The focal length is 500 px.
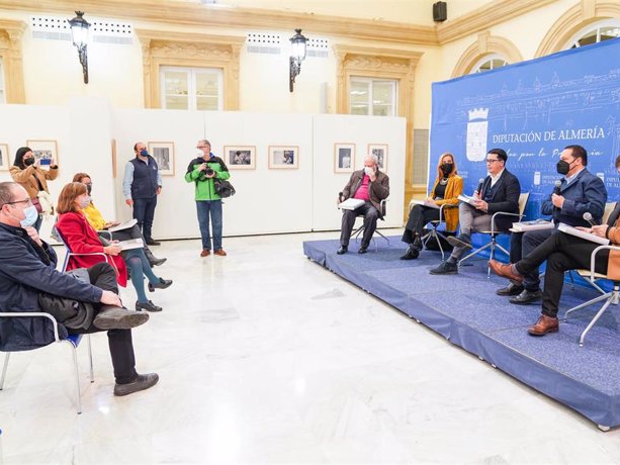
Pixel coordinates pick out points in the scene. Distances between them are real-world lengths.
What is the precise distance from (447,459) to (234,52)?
9479 mm

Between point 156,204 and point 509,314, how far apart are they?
634 centimetres

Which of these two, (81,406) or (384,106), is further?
(384,106)

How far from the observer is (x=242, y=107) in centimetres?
1050

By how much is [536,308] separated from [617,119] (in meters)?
1.99

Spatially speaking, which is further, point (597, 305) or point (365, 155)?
point (365, 155)

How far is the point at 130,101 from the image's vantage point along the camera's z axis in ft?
32.7

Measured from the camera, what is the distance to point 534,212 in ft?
18.1

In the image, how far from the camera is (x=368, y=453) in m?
2.54

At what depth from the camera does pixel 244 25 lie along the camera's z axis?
33.8 feet

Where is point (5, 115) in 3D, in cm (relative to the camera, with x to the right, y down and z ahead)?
(-473, -182, 787)

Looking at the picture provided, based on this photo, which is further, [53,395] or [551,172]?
[551,172]

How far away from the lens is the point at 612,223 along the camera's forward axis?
3.79 metres

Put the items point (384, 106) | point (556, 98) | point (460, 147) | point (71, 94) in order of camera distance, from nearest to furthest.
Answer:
point (556, 98)
point (460, 147)
point (71, 94)
point (384, 106)

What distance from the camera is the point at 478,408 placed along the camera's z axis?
9.68 feet

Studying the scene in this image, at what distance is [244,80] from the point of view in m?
10.5

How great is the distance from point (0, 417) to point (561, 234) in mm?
3886

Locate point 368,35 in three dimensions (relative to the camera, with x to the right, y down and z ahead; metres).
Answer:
(1.31, -4.38, 11.01)

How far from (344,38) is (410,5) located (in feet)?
6.01

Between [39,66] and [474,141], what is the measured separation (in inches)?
316

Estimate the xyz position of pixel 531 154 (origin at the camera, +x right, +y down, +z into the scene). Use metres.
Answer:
(2.51, -0.89, 5.55)

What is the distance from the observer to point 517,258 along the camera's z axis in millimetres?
5198

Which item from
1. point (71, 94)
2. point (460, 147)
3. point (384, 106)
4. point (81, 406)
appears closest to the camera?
point (81, 406)
